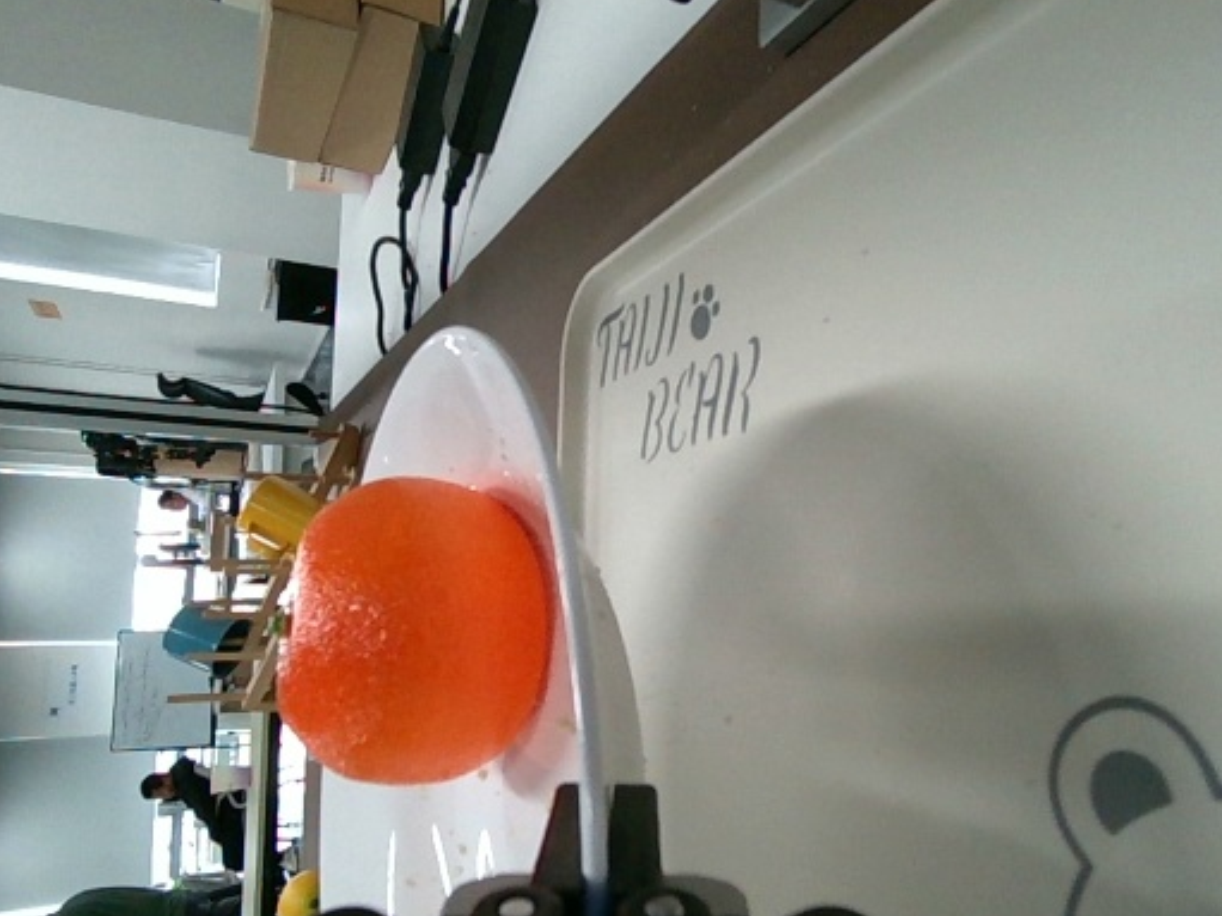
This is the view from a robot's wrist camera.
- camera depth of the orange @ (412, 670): 0.195 m
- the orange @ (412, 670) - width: 0.056 m
